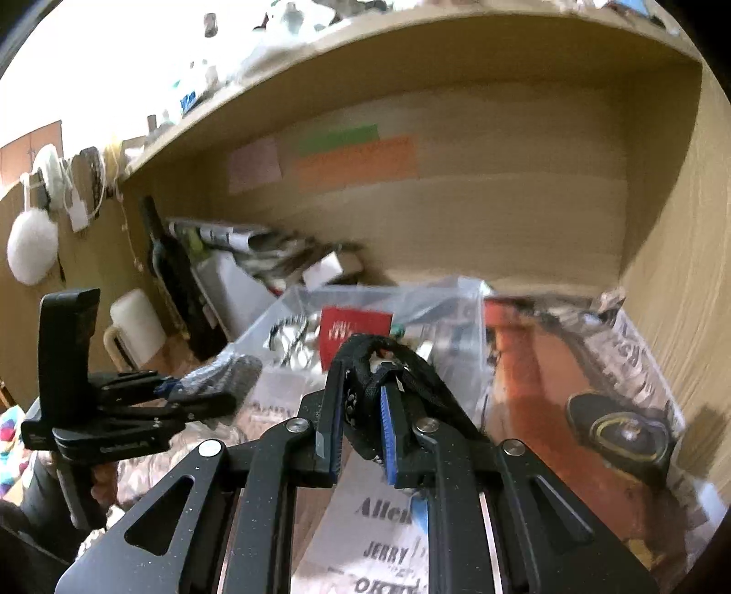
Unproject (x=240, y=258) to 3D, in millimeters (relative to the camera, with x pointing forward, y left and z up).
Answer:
(424, 190, 72)

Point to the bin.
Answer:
(470, 320)

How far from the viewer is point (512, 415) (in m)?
0.231

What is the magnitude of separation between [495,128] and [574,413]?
348mm

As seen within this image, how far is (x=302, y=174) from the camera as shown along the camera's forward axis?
437 mm

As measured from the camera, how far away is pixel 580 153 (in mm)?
243

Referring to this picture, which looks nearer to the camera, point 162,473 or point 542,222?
point 162,473

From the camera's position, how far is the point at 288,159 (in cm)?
43.0

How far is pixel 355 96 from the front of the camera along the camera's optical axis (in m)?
0.296

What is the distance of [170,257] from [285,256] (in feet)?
0.612

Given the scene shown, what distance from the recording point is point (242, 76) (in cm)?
16.7

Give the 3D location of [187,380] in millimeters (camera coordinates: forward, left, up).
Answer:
(191, 138, -62)

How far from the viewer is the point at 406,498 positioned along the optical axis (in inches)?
7.22

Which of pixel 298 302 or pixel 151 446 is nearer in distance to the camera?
pixel 151 446

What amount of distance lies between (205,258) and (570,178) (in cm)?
55.6

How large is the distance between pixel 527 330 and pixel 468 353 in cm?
10.2

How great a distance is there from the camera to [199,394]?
0.182m

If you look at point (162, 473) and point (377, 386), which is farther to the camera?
point (162, 473)
